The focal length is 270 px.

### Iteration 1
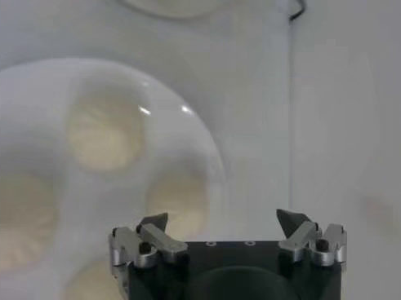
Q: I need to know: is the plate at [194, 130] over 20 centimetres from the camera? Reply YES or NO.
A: YES
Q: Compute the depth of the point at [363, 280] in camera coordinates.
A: It's roughly 37.1 centimetres from the lens.

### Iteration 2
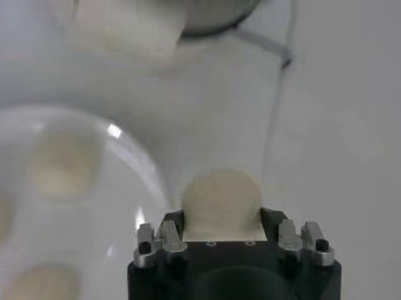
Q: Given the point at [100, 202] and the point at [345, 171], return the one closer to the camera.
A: I'd say the point at [100, 202].
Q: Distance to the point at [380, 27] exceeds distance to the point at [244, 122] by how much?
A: That's about 14.7 centimetres.
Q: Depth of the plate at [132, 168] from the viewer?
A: Approximately 40.2 centimetres.
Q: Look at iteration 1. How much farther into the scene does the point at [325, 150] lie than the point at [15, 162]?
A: Approximately 18.9 centimetres.
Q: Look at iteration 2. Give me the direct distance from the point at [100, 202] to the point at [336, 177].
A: Just about 49.8 centimetres.
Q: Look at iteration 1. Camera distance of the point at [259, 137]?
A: Depth: 45.0 centimetres.
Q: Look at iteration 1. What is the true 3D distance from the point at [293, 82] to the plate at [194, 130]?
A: I'd say 26.5 centimetres.
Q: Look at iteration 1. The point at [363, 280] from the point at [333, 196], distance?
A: Looks like 12.7 centimetres.
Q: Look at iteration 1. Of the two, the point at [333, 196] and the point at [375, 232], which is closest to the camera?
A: The point at [375, 232] is closer.
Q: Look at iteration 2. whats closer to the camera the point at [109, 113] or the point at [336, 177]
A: The point at [109, 113], it seems.
